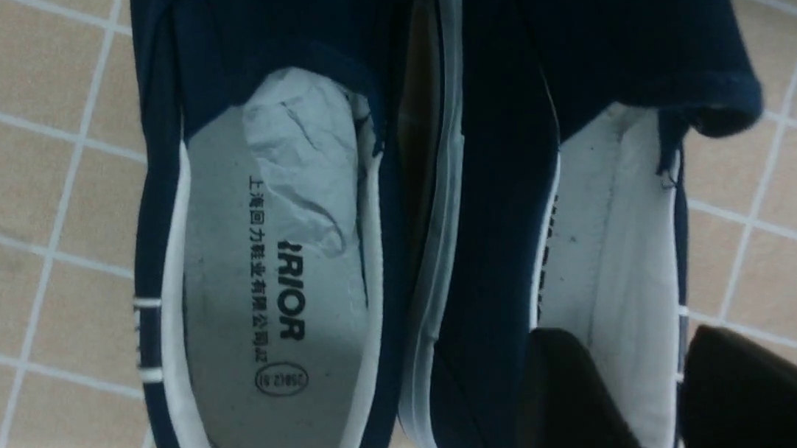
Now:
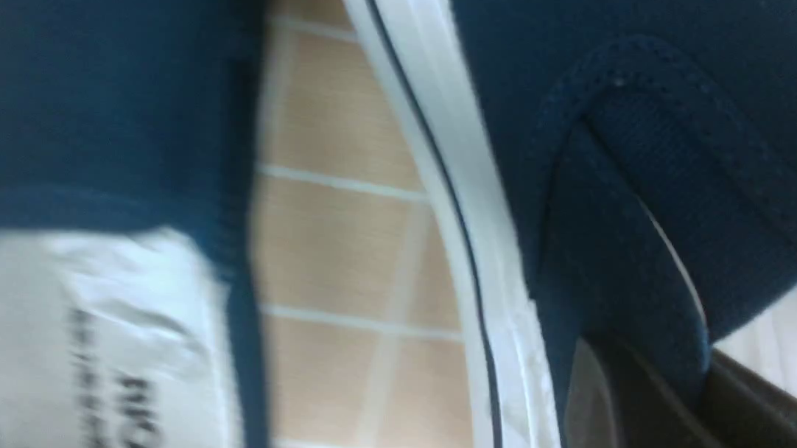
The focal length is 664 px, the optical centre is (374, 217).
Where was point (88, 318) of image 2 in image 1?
[263, 200]
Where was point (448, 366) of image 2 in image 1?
hidden
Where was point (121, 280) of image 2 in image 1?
[293, 171]
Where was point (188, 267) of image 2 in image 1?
[343, 166]
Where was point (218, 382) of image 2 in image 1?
[350, 263]
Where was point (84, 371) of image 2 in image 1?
[253, 242]
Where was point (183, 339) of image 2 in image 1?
[330, 224]
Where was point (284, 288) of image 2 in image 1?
hidden
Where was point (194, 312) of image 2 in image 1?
[341, 203]
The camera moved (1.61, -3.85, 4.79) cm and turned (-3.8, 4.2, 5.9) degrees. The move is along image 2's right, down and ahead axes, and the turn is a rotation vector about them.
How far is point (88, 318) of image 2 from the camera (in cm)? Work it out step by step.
Same point in image 1: (263, 200)
Lens distortion: small
Without the rotation = (263, 200) rotated by (3.8, -4.2, -5.9) degrees = (208, 170)
Disparity in y = 170 - 318 = -148 px
Pixels from centre = 170 - 217 = -47 px
Depth = (focal length * move down - pixels from centre * move ahead) / disparity = (664 * (-3.85) - (-47) * 4.79) / (-148) = (-2556.4 - (-225.13)) / (-148) = -2331.27 / (-148) = 15.8 cm
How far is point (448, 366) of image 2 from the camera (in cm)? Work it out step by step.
Same point in image 1: hidden, so can't triangulate
Depth: about 20.3 cm
